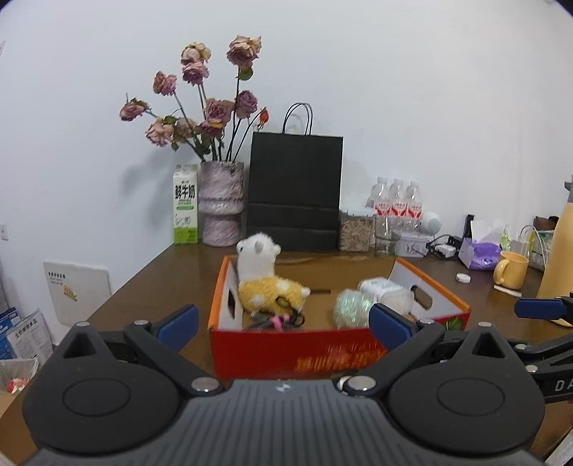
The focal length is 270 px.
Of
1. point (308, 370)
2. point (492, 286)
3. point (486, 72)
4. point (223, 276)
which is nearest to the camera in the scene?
point (308, 370)

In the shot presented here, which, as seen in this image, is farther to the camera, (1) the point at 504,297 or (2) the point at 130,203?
(2) the point at 130,203

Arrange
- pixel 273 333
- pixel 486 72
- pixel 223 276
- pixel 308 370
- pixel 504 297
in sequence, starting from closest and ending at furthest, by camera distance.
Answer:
pixel 273 333 → pixel 308 370 → pixel 223 276 → pixel 504 297 → pixel 486 72

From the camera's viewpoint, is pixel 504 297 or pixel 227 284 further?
pixel 504 297

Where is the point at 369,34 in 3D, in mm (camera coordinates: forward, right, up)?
(691, 293, 708)

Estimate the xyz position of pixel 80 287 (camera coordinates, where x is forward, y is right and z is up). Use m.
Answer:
(0.892, -0.874, -0.205)

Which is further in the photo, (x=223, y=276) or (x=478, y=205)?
(x=478, y=205)

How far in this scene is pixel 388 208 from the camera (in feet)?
2.62

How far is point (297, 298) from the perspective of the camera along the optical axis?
382 millimetres

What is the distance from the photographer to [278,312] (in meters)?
0.38

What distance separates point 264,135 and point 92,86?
748 mm

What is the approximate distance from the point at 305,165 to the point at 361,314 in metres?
0.47

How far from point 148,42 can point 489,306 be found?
127.7cm

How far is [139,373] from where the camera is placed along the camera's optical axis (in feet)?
0.19

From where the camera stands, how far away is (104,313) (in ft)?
1.17

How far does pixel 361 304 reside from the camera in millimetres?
350

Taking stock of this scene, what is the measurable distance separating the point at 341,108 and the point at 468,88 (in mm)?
565

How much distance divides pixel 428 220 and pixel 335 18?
2.534ft

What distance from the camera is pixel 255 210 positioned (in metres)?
0.73

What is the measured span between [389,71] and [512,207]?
788mm

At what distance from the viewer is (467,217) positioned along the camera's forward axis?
85.9 cm

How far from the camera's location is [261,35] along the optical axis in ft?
2.27

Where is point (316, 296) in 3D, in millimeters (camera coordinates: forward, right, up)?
(481, 58, -104)
